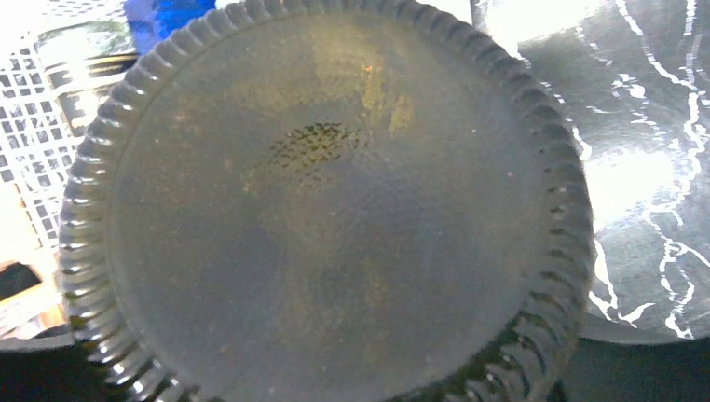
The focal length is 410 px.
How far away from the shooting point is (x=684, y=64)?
248 millimetres

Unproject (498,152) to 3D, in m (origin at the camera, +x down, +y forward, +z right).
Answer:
(-0.008, 0.070, 0.025)

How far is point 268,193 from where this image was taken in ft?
0.230

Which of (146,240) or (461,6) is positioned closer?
(146,240)

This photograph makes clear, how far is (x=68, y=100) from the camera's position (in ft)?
1.095

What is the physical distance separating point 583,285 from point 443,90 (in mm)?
40

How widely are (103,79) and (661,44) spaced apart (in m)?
0.407

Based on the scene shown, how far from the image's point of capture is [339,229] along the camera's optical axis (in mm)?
69

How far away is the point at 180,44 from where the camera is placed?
2.81 inches

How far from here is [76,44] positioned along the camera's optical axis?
327 mm

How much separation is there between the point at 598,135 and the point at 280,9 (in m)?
0.272

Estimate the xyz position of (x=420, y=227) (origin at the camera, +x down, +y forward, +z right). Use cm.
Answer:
(0.4, 6.9, 1.1)

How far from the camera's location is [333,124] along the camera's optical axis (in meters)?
0.071

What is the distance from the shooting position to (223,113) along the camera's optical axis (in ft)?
0.232

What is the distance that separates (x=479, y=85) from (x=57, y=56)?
38.9 centimetres

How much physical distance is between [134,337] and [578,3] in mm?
302

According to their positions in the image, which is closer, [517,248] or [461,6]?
[517,248]

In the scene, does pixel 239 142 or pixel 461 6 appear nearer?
pixel 239 142

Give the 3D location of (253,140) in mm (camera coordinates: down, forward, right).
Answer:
(-11, 71, -18)

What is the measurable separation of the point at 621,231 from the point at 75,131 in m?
0.444

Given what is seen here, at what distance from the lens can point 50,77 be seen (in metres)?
0.333
